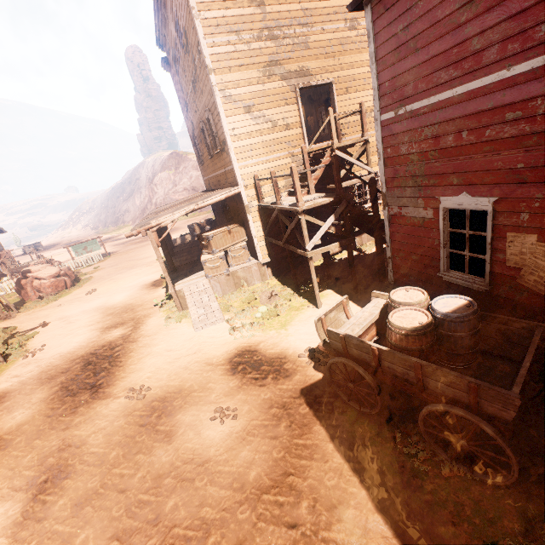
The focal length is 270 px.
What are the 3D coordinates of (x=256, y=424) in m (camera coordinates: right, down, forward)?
(-0.32, 3.05, 5.46)

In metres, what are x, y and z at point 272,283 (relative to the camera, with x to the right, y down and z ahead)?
(-0.02, 0.50, 11.86)

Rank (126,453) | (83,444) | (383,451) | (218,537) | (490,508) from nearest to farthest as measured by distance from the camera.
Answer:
(490,508)
(218,537)
(383,451)
(126,453)
(83,444)

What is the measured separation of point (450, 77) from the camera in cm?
433

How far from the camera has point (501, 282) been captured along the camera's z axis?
4.68 meters

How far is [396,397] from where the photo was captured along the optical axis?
208 inches

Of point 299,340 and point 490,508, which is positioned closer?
point 490,508

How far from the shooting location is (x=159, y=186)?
56.5 metres

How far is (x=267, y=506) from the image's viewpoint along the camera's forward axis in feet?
13.4

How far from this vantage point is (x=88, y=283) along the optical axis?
19.8m

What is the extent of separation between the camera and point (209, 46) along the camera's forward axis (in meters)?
9.31

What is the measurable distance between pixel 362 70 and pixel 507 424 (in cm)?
1310

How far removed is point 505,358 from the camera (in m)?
4.33

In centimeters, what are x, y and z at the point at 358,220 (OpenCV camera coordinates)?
(311, -190, 991)

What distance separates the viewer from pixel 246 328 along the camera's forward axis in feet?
29.4

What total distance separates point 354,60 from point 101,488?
15.5 meters

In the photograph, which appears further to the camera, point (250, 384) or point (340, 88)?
point (340, 88)

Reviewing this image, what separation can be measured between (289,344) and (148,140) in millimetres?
89291

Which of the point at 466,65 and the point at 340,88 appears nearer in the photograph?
the point at 466,65

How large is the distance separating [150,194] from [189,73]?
50.4 meters

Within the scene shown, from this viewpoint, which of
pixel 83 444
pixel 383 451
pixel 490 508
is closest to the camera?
pixel 490 508

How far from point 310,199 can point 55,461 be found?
9136mm

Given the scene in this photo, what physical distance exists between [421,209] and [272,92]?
25.9 ft
